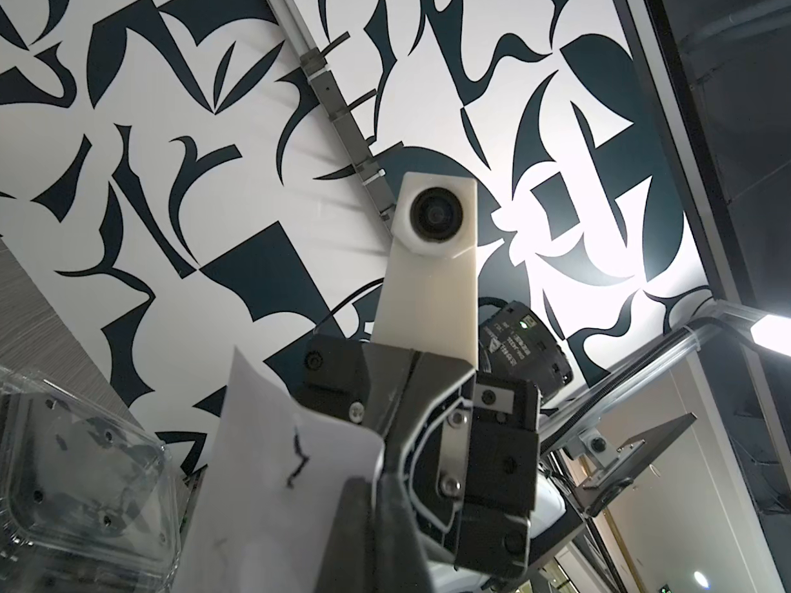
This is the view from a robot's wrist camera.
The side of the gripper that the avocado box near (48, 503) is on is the left.
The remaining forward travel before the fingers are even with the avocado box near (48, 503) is 130 millimetres.
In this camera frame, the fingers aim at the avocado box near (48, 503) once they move down.
